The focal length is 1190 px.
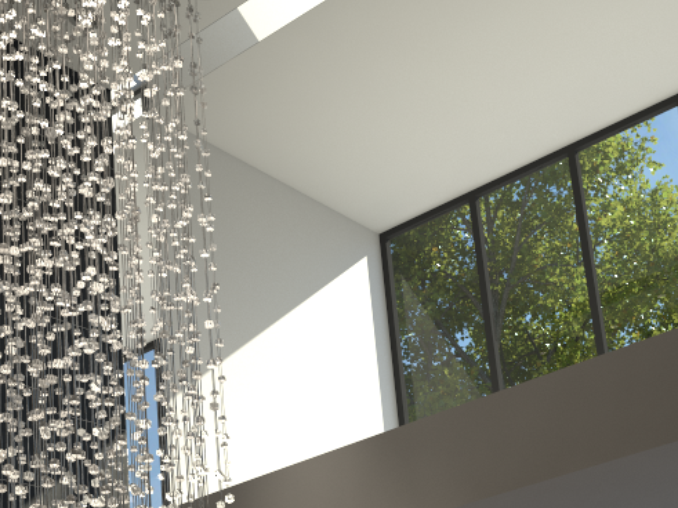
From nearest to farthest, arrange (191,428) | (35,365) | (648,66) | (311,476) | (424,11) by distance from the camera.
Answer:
(35,365) → (191,428) → (311,476) → (424,11) → (648,66)

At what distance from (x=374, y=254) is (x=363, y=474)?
12.2 feet

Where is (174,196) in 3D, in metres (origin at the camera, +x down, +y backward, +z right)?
(-0.26, -6.32, -0.81)

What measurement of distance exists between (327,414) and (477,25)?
8.98 ft

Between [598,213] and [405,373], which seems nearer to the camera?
[598,213]

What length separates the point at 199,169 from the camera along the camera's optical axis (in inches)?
223

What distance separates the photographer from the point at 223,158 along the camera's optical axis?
8.59 meters

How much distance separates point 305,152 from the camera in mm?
8699

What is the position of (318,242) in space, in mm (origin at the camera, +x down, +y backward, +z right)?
(-70, -9085, -144)

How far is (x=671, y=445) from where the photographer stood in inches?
197

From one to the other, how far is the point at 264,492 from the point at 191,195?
2406 millimetres

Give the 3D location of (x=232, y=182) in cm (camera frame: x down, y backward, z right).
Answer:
(-45, -856, -71)

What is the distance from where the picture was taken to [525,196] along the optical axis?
29.3ft

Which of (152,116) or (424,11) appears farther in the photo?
(424,11)

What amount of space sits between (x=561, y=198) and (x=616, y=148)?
514 mm

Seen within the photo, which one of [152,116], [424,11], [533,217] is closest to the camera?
[152,116]

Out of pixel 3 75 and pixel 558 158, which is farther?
pixel 558 158

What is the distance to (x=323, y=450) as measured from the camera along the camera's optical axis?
8.22 meters

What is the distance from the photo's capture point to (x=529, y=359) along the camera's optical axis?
8441mm

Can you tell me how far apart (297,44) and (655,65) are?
2.31m

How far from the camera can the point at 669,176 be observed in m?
8.18

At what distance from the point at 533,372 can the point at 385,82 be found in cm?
217

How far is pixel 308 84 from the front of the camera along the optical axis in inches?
316
